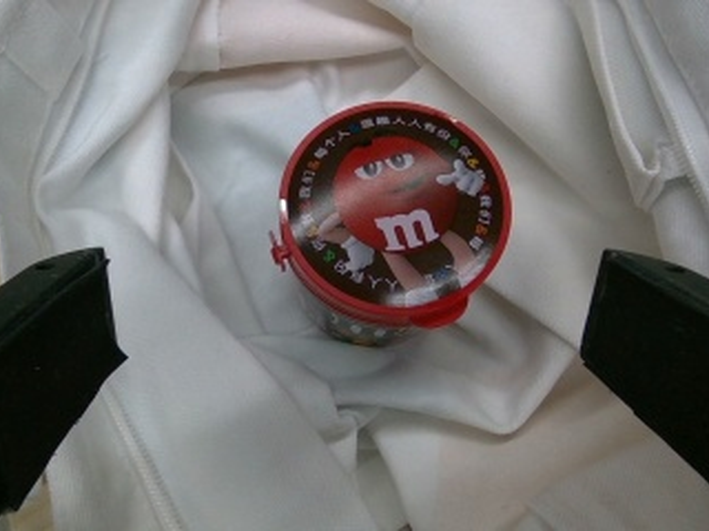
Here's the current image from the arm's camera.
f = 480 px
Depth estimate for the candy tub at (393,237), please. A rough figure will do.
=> 5 inches
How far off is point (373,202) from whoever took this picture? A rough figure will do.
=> 5 inches
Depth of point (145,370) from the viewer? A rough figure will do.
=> 5 inches
